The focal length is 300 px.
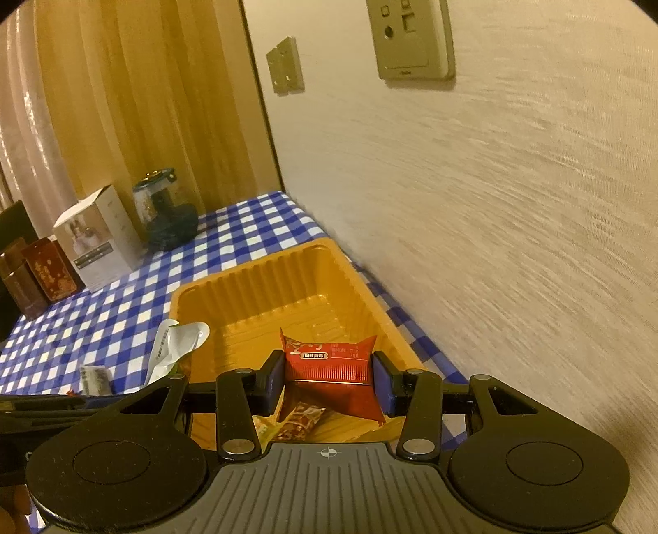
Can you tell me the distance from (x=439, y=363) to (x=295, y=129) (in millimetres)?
443

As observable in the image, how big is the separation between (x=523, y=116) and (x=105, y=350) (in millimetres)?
572

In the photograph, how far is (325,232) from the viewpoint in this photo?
0.55 meters

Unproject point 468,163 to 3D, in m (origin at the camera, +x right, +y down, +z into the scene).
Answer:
(0.093, -0.079, 0.176)

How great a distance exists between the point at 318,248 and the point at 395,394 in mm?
305

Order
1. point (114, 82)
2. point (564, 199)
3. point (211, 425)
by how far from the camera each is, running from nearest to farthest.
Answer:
point (564, 199), point (211, 425), point (114, 82)

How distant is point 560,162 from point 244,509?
0.18 m

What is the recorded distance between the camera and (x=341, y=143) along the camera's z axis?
34.9 centimetres

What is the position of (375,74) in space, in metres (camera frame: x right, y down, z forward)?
(0.042, -0.183, 0.222)

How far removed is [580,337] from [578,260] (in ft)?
0.15

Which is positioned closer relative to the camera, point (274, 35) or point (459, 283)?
point (459, 283)

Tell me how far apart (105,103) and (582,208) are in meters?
0.82

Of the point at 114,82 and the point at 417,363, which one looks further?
the point at 114,82

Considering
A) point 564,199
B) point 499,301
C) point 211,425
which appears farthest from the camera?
point 211,425

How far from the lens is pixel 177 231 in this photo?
599mm

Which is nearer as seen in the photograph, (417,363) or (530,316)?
(530,316)

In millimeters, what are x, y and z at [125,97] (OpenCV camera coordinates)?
(-455, -423, 488)

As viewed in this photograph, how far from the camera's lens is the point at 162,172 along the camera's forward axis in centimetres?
55.9

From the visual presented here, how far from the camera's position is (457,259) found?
22.8 centimetres

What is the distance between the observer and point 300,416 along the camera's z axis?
25.2 centimetres

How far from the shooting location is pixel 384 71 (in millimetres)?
199

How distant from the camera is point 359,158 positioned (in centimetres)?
32.0

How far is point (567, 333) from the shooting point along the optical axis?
140 millimetres
